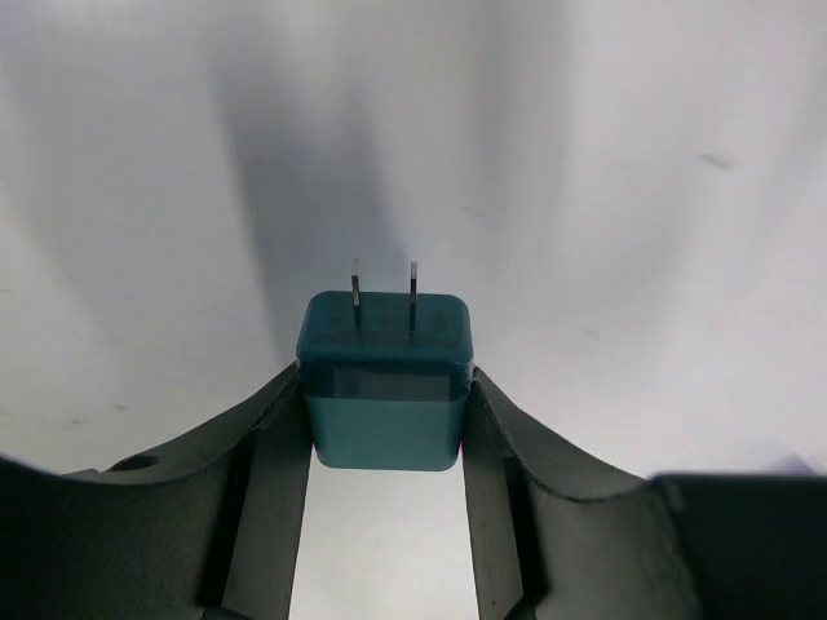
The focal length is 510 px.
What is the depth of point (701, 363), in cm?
23.5
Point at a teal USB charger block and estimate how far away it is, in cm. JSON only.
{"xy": [385, 358], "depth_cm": 11.6}
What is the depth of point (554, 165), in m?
0.153
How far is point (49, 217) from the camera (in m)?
0.129
